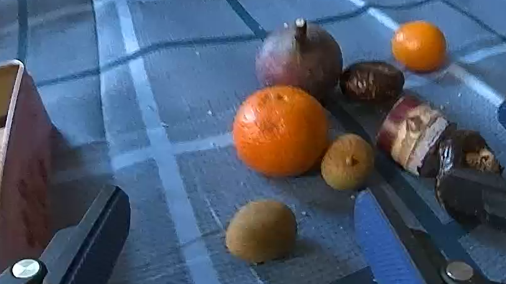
[request] Which is the far one, the small round brown fruit at pixel (261, 233) or the small tan fruit at pixel (348, 160)?
[reply] small tan fruit
[request] Width across the small round brown fruit at pixel (261, 233), please. I need it in centimetres. A rough figure will do. Leave out the unit.
[reply] 3
[request] distance the small tan fruit at pixel (348, 160) and the small round brown fruit at pixel (261, 233)
I need it in centimetres. A rough figure will do. Leave out the unit.
[reply] 5
